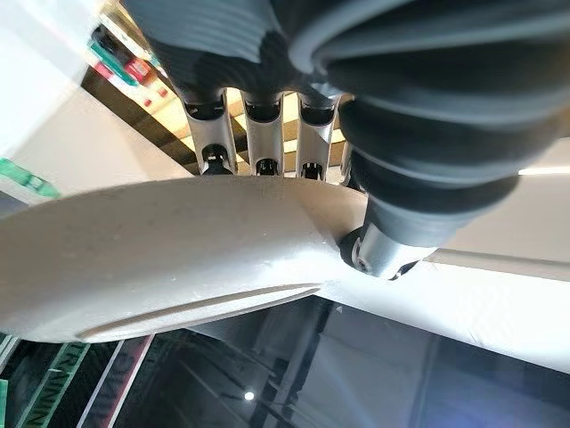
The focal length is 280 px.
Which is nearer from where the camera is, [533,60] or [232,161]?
[533,60]

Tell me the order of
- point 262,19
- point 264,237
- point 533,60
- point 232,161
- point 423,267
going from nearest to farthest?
point 533,60, point 262,19, point 264,237, point 232,161, point 423,267

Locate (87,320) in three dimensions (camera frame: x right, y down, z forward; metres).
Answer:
(-0.064, 0.028, 0.091)

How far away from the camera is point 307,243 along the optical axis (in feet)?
0.343

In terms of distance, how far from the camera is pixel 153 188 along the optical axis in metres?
0.086

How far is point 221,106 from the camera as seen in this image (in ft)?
0.375

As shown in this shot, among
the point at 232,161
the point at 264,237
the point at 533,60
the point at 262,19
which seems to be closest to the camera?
the point at 533,60

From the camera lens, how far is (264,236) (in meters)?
0.096

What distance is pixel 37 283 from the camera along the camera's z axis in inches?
3.14

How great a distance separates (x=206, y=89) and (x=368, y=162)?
6.4 cm

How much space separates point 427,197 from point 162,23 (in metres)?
0.075

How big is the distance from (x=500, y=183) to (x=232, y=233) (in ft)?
0.234

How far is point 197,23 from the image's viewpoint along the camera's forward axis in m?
0.067

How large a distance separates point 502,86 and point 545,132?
14 mm

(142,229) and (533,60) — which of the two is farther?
(142,229)

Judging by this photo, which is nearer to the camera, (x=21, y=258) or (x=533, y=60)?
(x=533, y=60)

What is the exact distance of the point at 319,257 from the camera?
11.0cm

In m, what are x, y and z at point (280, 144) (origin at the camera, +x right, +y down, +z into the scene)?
(-0.005, -0.049, 0.154)

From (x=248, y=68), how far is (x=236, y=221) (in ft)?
0.151

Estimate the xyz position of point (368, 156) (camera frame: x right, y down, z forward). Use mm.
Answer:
(18, -18, 64)

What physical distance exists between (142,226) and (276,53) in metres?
0.062

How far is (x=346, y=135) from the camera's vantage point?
6.7 centimetres

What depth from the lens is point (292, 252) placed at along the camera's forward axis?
4.06 inches
